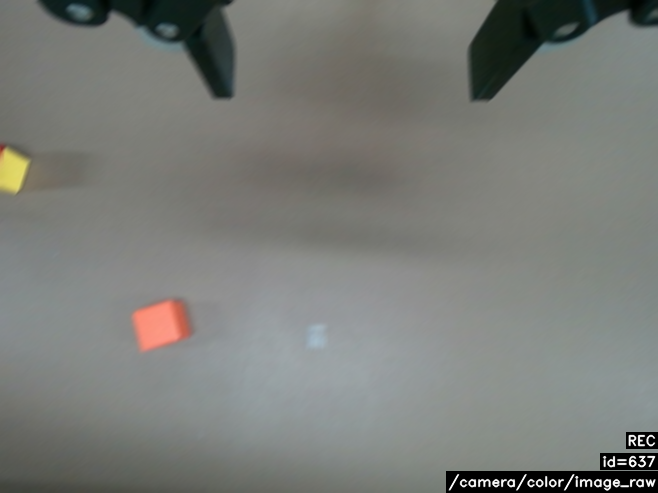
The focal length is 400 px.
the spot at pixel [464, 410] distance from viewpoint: 21.1 inches
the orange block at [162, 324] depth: 19.2 inches
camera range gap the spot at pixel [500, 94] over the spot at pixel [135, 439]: 4.0 inches
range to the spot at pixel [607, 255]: 22.9 inches
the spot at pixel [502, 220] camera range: 23.0 inches
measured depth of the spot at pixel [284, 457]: 20.4 inches
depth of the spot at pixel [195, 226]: 22.1 inches
